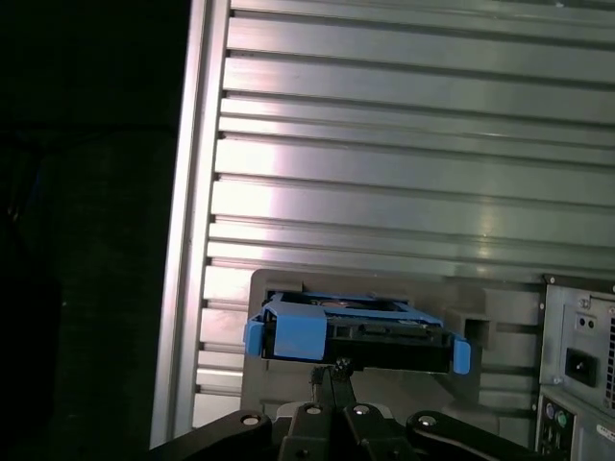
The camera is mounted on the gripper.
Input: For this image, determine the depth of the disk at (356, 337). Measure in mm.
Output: 202 mm.
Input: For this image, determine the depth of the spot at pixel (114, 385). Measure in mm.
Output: 1140 mm.
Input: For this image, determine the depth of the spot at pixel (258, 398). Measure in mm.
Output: 343 mm.
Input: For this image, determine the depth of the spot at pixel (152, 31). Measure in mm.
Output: 1184 mm.
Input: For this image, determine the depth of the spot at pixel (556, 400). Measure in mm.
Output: 322 mm.
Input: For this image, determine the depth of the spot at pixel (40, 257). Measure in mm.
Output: 1158 mm.
